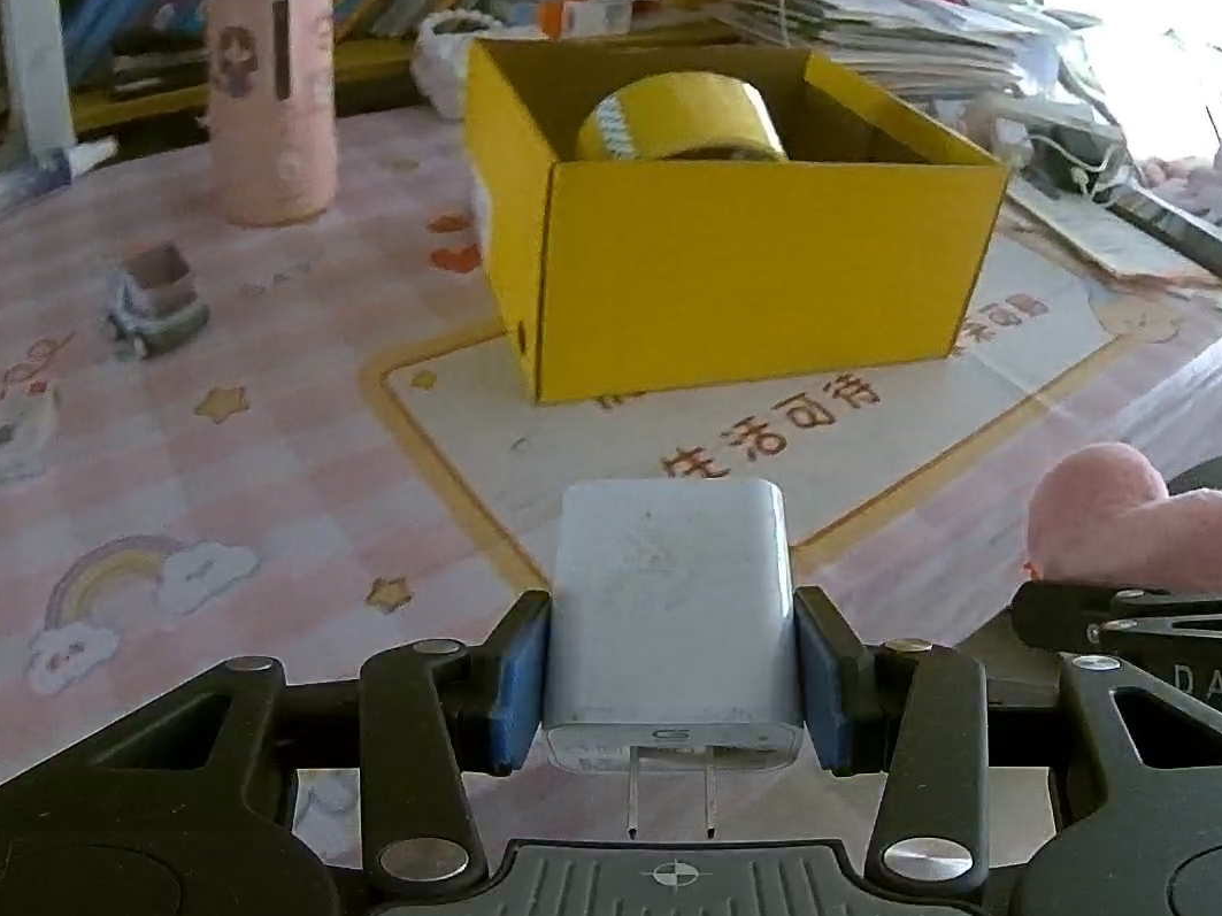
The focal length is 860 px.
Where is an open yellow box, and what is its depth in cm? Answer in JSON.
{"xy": [745, 230], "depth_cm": 37.3}
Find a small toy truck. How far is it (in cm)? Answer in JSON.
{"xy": [153, 299], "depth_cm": 36.6}
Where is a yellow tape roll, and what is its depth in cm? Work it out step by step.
Position in the image: (682, 121)
Edge pixels: (588, 116), (769, 116)
Apparent span = 769 − 588 = 181 px
Actual span ≈ 7.9 cm
Distance = focal length × actual span / apparent span = 860 × 7.9 / 181 = 37.5 cm
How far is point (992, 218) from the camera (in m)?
0.426
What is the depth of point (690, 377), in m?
0.416
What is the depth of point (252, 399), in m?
0.367
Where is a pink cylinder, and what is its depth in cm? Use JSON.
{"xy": [270, 92], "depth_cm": 45.1}
